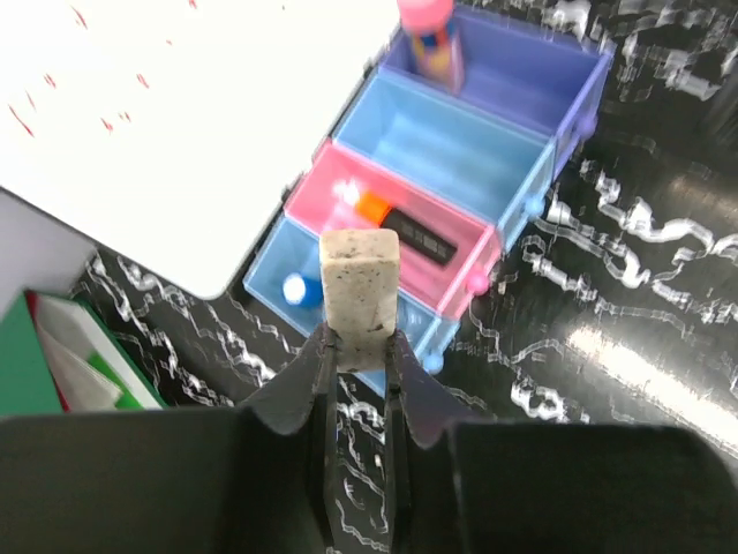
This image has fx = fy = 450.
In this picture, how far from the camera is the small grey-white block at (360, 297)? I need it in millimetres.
119 millimetres.
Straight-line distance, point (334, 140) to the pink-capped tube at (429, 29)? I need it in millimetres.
114 millimetres.
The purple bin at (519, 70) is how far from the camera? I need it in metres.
0.393 metres.
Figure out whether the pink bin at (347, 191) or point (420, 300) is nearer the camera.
Point (420, 300).
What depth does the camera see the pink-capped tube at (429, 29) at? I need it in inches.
13.5 inches.
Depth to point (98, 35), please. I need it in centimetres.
38.8 centimetres.
